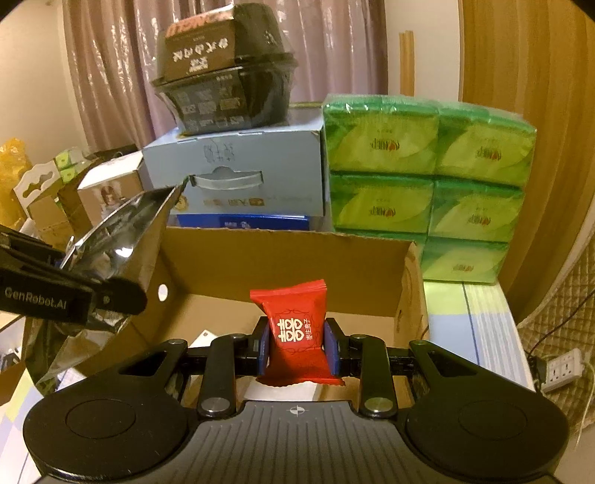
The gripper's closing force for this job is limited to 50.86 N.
[request] What's the depth to the black bowl pack located at <222, 75> in millimeters? No need to be exact.
[reply] 263 mm
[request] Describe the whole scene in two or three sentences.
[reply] A black gripper holds a small red packet in front of an open cardboard box on a table. Behind the box are a light blue carton with a dark plastic food container on top and a stack of green packages. A shiny curtain hangs in the background, and a white power strip is at the right.
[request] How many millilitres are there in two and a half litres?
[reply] There are 2,500 millilitres in two and a half litres.
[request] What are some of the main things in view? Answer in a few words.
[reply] Gripper, red packet, cardboard box, green tissue packs, curtain
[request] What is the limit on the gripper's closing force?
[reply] 50.86 N
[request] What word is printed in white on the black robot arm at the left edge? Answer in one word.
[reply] GenRobot.AI
